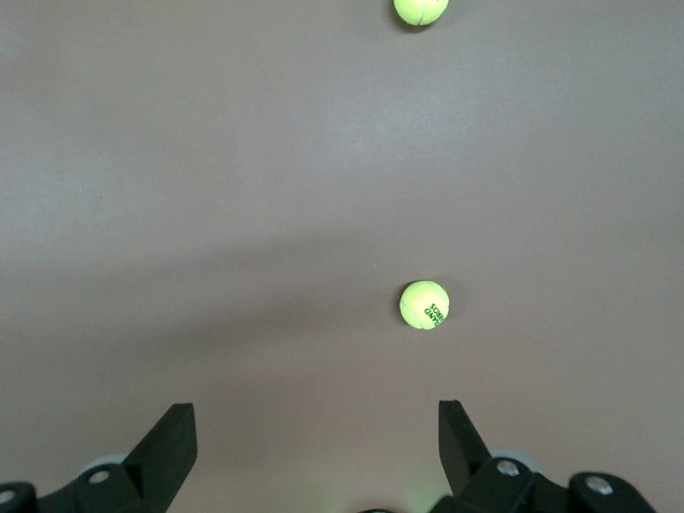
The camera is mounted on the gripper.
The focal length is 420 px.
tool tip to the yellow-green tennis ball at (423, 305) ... 41.5 centimetres.
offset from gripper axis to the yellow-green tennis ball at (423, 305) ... Right: 12.2 centimetres, then down: 5.0 centimetres.
